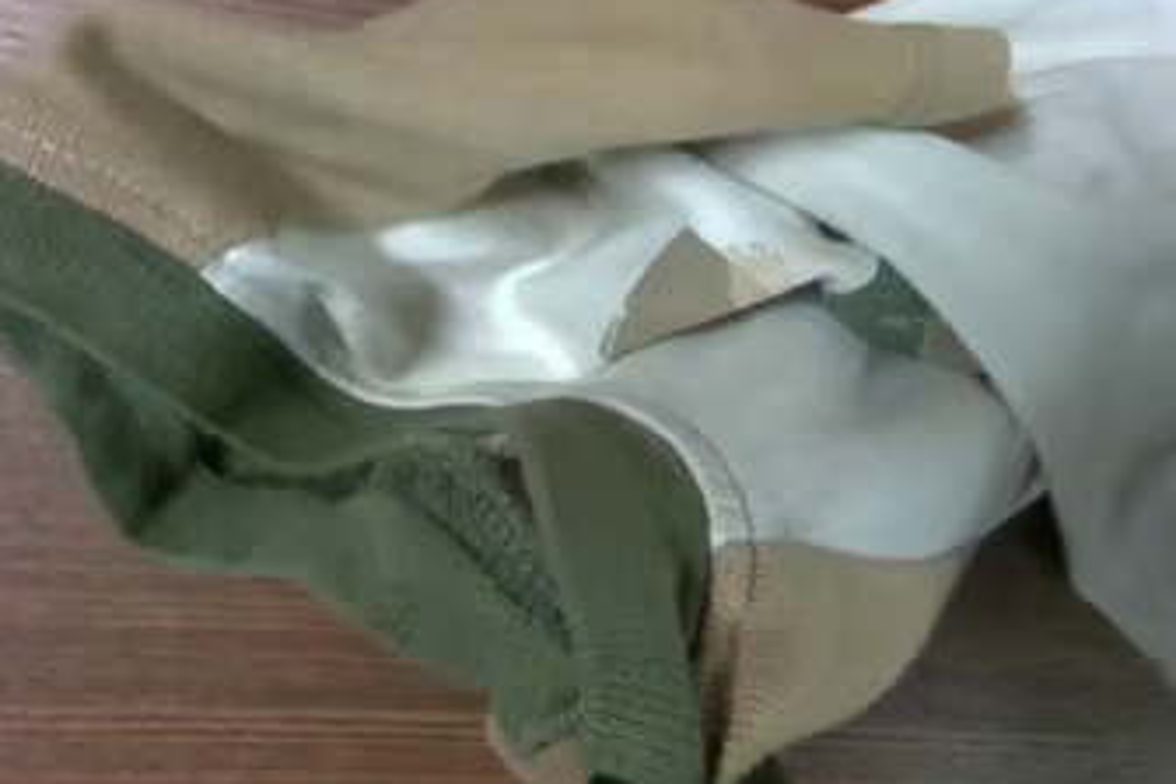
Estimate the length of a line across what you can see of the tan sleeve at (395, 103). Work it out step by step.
Real size ≈ 15.4 cm
Endpoints: (10, 160), (928, 26)
Size in the image = √((928 − 10)² + (160 − 26)²) = 928 px
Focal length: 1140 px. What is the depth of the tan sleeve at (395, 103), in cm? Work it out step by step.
Distance from the camera = focal length × real size / size in the image = 1140 × 15.4 / 928 = 18.9 cm
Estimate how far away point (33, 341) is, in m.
0.18
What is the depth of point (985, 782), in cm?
23.6
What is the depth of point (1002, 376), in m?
0.21
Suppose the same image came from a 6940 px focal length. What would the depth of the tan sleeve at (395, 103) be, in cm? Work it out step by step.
Distance from the camera = focal length × real size / size in the image = 6940 × 15.4 / 928 = 115.2 cm
